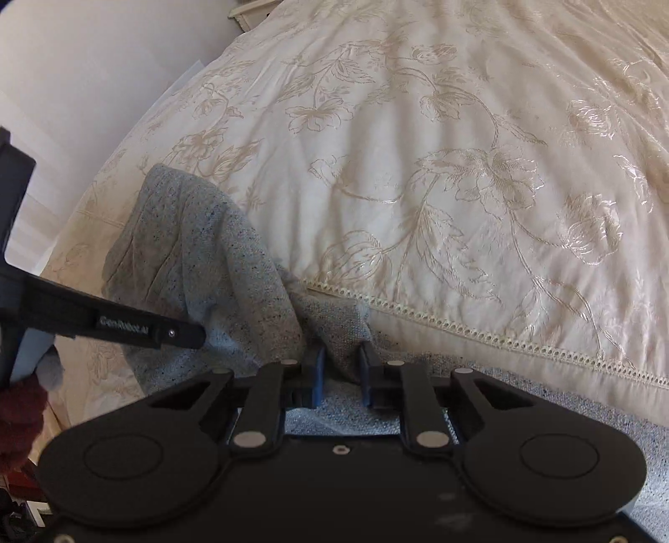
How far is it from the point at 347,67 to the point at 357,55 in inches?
1.19

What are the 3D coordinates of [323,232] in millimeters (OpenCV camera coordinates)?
(-13, -26, 206)

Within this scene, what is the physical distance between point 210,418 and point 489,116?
262 mm

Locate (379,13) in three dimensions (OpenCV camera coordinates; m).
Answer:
(0.058, -0.411, 0.359)

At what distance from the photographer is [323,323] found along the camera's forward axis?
5.72 inches

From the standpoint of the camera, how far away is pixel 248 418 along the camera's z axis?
61 millimetres

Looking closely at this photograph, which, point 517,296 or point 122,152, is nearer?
point 517,296

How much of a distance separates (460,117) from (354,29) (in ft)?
0.89

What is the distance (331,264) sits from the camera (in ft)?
0.63

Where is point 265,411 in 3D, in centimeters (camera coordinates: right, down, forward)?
(-1.8, 3.2, 6.4)

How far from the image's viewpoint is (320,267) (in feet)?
0.64

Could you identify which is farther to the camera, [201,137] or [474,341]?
[201,137]

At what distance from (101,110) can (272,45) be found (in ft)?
3.14

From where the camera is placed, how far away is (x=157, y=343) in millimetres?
153

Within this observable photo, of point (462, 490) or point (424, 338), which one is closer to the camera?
point (462, 490)

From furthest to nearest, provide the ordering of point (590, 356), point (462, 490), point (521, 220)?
point (521, 220), point (590, 356), point (462, 490)

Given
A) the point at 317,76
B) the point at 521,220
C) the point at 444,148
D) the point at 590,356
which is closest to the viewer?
the point at 590,356

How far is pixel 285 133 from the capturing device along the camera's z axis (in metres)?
0.27

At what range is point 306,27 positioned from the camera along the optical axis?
40.3cm

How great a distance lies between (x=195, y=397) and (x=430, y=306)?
126 millimetres

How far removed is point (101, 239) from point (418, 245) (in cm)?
38.7

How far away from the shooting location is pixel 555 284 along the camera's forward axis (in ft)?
0.47

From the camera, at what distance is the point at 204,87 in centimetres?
39.2
